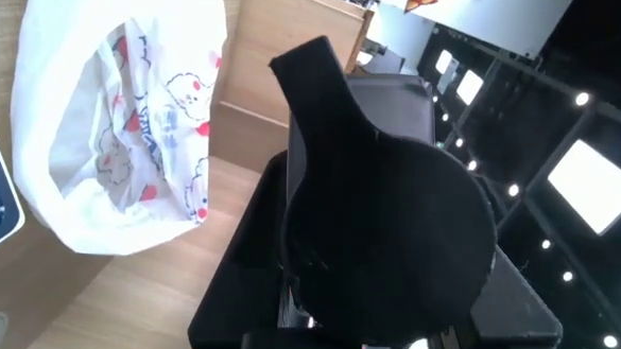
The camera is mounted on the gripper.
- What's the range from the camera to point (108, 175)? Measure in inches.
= 16.4
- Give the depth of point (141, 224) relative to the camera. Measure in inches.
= 15.3
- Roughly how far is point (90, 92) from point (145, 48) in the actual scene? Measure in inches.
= 2.9
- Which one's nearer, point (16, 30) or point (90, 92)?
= point (16, 30)
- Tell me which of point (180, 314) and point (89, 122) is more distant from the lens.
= point (180, 314)
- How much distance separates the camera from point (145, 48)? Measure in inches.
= 14.6
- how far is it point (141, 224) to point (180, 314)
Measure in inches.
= 6.8
